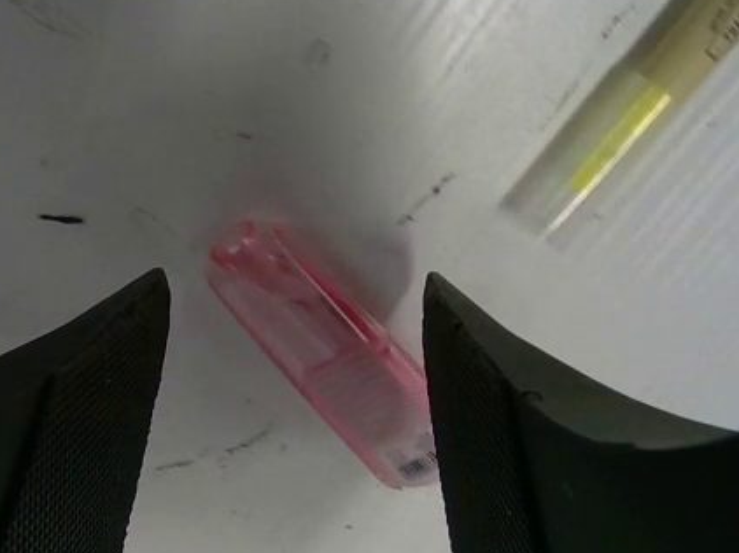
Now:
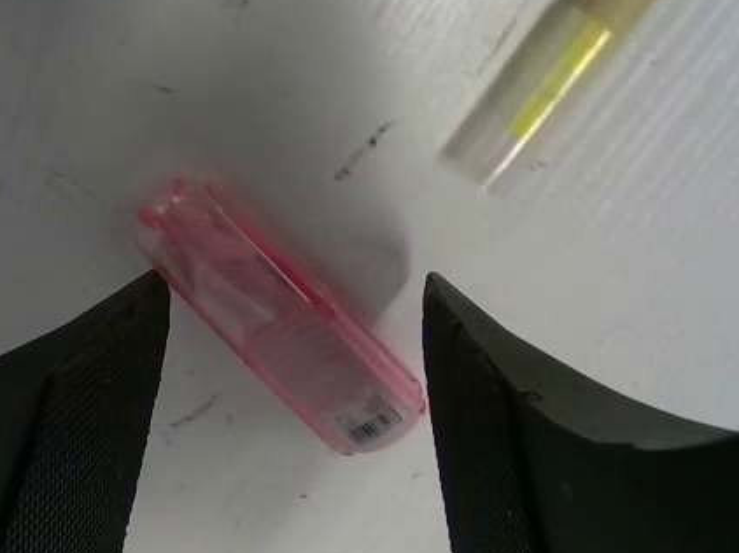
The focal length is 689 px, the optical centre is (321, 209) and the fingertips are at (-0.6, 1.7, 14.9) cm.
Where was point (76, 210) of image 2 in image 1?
[153, 246]
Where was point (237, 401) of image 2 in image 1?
[292, 431]
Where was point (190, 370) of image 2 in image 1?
[247, 398]
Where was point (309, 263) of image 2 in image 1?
[367, 303]
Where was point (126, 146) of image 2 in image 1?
[205, 189]
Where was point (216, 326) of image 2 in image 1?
[276, 359]
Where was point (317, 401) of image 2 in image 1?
[370, 436]
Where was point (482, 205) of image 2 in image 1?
[539, 254]
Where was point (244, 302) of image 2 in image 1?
[306, 339]
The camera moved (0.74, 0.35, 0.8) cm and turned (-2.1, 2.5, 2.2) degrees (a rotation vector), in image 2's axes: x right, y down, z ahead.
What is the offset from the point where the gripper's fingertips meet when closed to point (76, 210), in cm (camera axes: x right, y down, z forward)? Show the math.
Match in image 1: (153, 246)
Lens distortion: small
Without the rotation = (153, 246) rotated by (2.1, -2.5, -2.2) degrees = (122, 228)
Shift in x = 122 - 76 = 46 px
Pixels from centre = 122 - 321 = -199 px
Depth = (focal length * move right - pixels from centre * move ahead) / shift = (689 * 0.74 - (-199) * 0.8) / 46 = (509.86 - (-159.2)) / 46 = 669.06 / 46 = 14.5 cm
Right of the camera = (x - centre x) * depth / focal length = (76 - 321) * 14.5 / 689 = -5.2 cm
Down from the camera = (y - centre y) * depth / focal length = (210 - 209) * 14.5 / 689 = 0.0 cm
From the fingertips = (right, down, depth) - fingertips = (-5.2, 0.0, 14.5) - (-0.6, 1.7, 14.9) = (-4.6, -1.7, -0.4) cm
Would the fingertips close on that exact spot? maybe
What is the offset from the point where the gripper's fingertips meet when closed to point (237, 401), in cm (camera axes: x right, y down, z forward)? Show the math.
Match in image 1: (292, 431)
Lens distortion: small
Without the rotation = (292, 431) rotated by (2.1, -2.5, -2.2) degrees = (270, 405)
Shift in x = 270 - 237 = 33 px
Pixels from centre = 270 - 321 = -51 px
Depth = (focal length * move right - pixels from centre * move ahead) / shift = (689 * 0.74 - (-51) * 0.8) / 33 = (509.86 - (-40.8)) / 33 = 550.66 / 33 = 16.7 cm
Right of the camera = (x - centre x) * depth / focal length = (237 - 321) * 16.7 / 689 = -2.0 cm
Down from the camera = (y - centre y) * depth / focal length = (401 - 209) * 16.7 / 689 = 4.7 cm
From the fingertips = (right, down, depth) - fingertips = (-2.0, 4.7, 16.7) - (-0.6, 1.7, 14.9) = (-1.4, 3.0, 1.8) cm
Would the fingertips close on that exact spot? no
